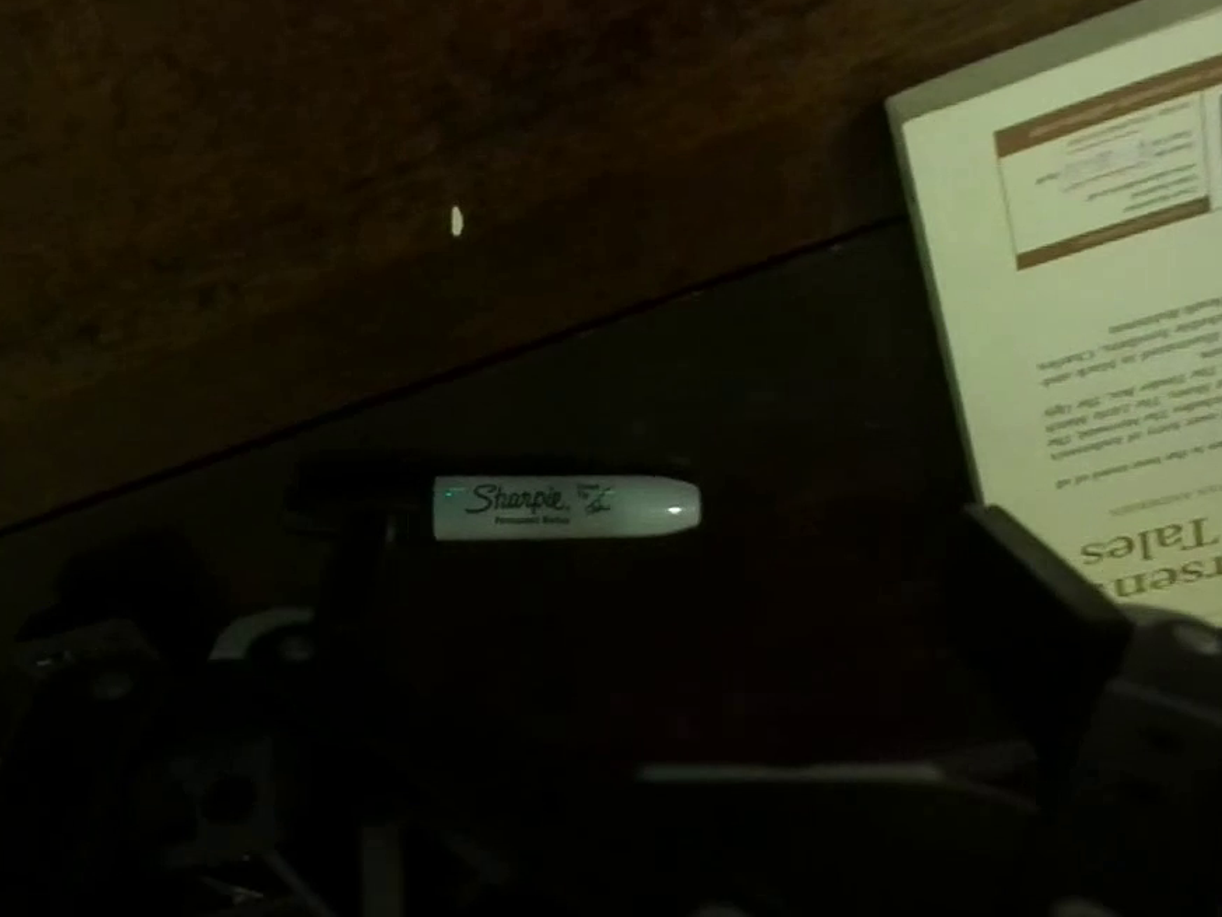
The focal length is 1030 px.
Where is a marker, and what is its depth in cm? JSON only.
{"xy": [492, 508], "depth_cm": 33.9}
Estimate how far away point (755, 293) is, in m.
0.305
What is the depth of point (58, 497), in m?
0.370
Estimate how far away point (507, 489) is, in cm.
34.0
